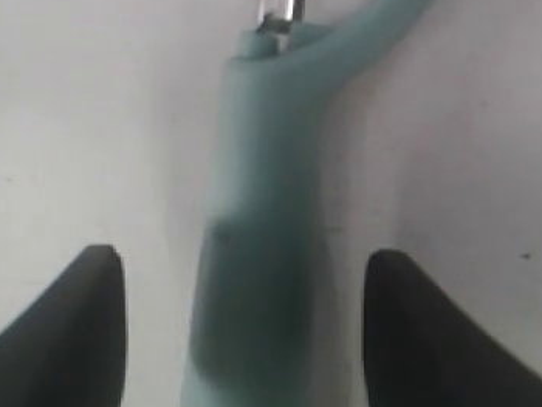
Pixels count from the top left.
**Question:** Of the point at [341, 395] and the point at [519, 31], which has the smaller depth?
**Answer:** Pretty sure it's the point at [519, 31].

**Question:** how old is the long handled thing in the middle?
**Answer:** I can't tell its age from a photo.

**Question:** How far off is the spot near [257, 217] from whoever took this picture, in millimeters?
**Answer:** Approximately 122 mm.

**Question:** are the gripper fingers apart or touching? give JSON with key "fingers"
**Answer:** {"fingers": "apart"}

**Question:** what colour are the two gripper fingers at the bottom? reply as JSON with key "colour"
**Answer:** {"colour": "black"}

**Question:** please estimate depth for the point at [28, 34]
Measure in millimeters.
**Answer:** Depth: 131 mm.

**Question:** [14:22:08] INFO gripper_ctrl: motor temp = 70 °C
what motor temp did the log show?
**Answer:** 70 °C

